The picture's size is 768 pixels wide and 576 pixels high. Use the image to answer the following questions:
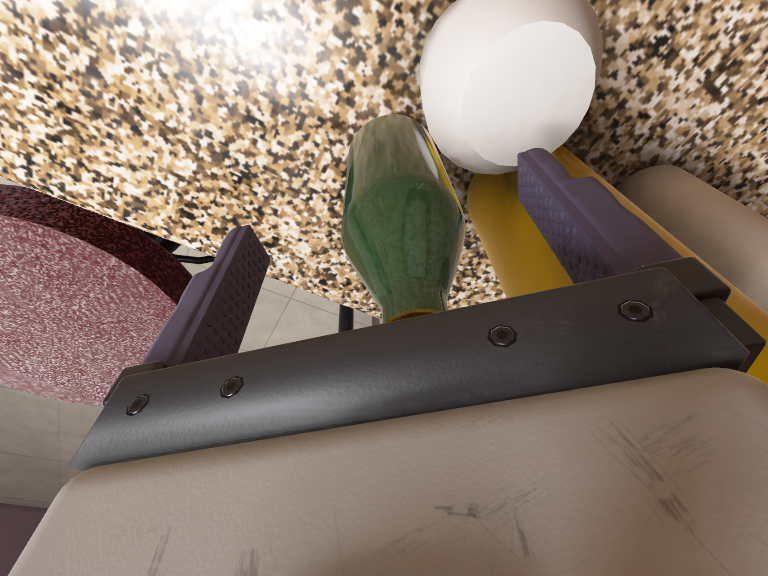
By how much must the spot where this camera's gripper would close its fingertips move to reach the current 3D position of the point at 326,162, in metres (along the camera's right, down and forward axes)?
(-0.042, -0.061, 0.114)

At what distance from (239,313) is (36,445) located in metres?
3.367

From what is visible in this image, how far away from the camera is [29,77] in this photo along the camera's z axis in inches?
8.70

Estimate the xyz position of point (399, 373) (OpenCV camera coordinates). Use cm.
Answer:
(0.3, 1.4, 6.0)

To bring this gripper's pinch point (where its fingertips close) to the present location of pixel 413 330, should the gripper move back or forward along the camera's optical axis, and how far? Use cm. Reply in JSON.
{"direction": "back", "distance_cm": 8.4}

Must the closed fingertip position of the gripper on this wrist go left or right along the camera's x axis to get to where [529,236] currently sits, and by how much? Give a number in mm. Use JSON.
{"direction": "right", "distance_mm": 77}

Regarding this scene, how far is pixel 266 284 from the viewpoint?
155.6cm

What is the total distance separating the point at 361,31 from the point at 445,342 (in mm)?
223

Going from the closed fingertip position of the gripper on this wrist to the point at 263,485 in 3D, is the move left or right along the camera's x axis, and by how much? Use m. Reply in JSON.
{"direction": "left", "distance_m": 0.016}

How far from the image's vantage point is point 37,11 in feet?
0.659

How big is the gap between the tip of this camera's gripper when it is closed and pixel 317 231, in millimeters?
162

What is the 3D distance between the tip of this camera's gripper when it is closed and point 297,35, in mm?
144

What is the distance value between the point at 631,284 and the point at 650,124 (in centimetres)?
27.1

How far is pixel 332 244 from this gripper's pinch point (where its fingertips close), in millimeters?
167

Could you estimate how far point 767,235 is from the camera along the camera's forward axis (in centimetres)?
19.5

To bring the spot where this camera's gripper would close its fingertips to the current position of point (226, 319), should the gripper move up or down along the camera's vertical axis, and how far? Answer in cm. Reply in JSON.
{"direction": "down", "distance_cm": 4.3}

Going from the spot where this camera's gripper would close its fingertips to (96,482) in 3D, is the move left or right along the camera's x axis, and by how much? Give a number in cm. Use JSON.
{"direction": "left", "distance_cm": 4.7}

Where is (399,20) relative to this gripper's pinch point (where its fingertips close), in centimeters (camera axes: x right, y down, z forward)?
(1.0, -12.6, 6.1)

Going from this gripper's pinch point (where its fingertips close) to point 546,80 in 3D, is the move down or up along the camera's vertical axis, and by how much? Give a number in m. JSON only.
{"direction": "up", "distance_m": 0.060}

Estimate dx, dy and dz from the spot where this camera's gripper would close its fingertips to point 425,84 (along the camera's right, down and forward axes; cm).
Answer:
(2.2, -7.0, 2.9)
